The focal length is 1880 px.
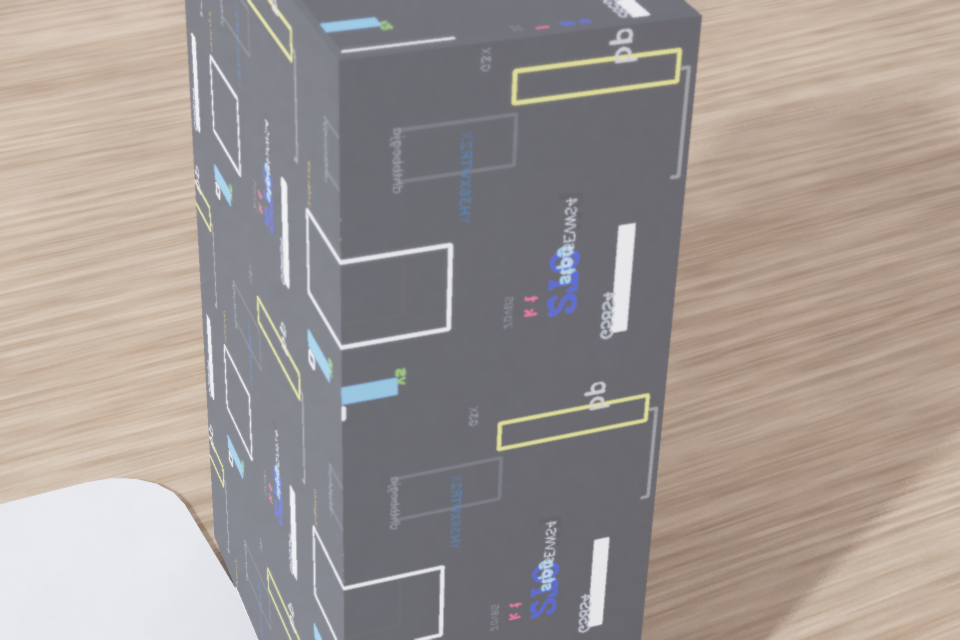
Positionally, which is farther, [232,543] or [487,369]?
[232,543]

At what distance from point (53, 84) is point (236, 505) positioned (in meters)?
0.283

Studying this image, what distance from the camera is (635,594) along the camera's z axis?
1.099 feet

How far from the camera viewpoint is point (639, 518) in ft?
1.069

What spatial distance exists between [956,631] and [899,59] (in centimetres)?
31.2

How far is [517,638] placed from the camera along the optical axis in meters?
0.330

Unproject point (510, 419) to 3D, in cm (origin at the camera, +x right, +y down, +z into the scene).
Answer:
(0.5, 1.6, 30.4)

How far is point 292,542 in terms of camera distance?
342mm

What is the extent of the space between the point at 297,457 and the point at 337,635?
0.103ft

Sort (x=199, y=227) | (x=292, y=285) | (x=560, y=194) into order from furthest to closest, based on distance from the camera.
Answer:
1. (x=199, y=227)
2. (x=292, y=285)
3. (x=560, y=194)

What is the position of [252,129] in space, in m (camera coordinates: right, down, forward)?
(-0.038, -0.032, 0.317)

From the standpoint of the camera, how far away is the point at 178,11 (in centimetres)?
68.5

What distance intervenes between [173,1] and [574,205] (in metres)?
0.437

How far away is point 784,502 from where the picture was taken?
1.448 ft

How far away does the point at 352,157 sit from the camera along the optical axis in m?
0.269

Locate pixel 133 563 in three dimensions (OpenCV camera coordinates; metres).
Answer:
(-0.076, 0.054, 0.412)

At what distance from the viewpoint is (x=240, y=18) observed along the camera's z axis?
0.312 meters

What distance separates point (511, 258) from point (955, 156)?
350mm

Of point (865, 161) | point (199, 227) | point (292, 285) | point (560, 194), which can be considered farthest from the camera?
point (865, 161)

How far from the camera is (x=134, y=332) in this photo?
0.497 meters

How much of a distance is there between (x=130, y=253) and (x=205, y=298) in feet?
0.513

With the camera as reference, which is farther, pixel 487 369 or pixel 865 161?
pixel 865 161

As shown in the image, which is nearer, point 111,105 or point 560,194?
point 560,194
